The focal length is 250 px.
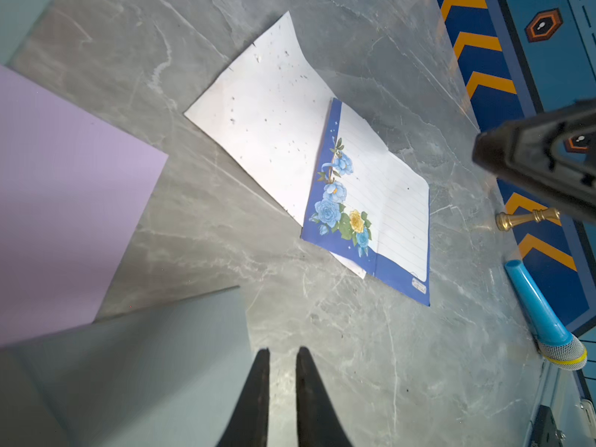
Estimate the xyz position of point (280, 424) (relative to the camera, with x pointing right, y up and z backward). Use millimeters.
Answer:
(-10, -108, -145)

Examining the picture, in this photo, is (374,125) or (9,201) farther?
(374,125)

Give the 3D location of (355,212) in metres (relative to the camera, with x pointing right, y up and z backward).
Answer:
(0.049, 0.009, -0.218)

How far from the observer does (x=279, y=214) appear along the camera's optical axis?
171mm

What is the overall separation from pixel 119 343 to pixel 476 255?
409mm

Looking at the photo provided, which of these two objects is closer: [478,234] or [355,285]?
[355,285]

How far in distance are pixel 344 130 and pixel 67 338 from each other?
8.87 inches

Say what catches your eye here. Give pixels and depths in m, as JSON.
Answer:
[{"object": "blue microphone", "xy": [542, 320], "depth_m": 0.405}]

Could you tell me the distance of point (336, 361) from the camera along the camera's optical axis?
0.179m

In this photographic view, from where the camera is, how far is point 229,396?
0.131m

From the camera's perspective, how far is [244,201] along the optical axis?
0.514 feet

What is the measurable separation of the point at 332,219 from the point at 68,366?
6.57 inches

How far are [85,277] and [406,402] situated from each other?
24.4cm

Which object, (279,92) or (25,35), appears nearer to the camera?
(25,35)

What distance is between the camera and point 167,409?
113 mm

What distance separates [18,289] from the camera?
0.090 metres

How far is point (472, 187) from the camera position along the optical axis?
0.400 meters

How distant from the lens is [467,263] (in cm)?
33.7
